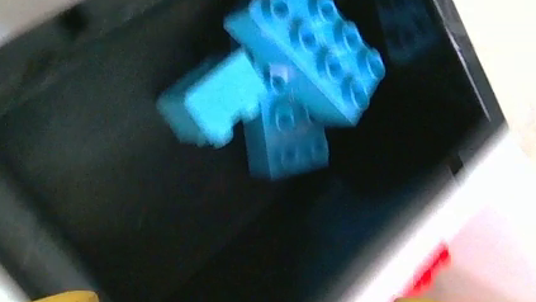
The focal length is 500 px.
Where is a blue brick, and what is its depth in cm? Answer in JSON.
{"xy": [285, 142], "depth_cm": 21.6}
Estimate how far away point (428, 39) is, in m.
0.192
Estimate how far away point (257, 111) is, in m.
0.212
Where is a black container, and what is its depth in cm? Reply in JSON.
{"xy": [213, 263], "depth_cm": 21.4}
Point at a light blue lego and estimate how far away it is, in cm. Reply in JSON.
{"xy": [292, 26], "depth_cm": 19.0}
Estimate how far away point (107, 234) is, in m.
0.201
